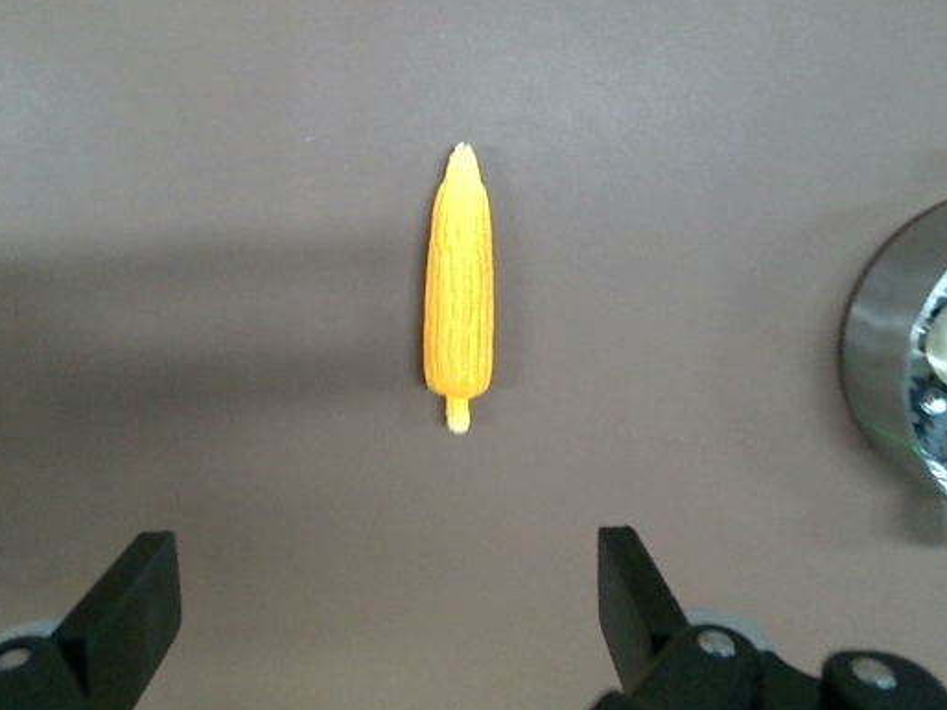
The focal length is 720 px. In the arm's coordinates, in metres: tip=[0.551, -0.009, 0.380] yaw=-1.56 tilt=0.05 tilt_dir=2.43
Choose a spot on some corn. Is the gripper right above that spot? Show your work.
Corn: pixel (459, 275)
Going straight down, the gripper lands at: (434, 287)
Gap right in the picture ~ 0.018 m
Gap up in the picture ~ 0.009 m
Picture right, in the arm's axes = (cos(yaw), sin(yaw)) = (cos(-1.56), sin(-1.56)) = (0.011, -1.000)
Picture up, in the arm's axes = (-sin(yaw), cos(yaw)) = (1.000, 0.011)
Move = gap right * picture right + gap up * picture up = 0.018 * (0.011, -1.000) + 0.009 * (1.000, 0.011) = (0.009, -0.018) m
Goal = tip + move = (0.551, -0.009) + (0.009, -0.018) = (0.560, -0.027) m
Length of the move = sqrt(0.009**2 + (-0.018)**2) = 0.02012 m
Lined up (within 0.02 m)? 0.02012 >= 0.02, so no
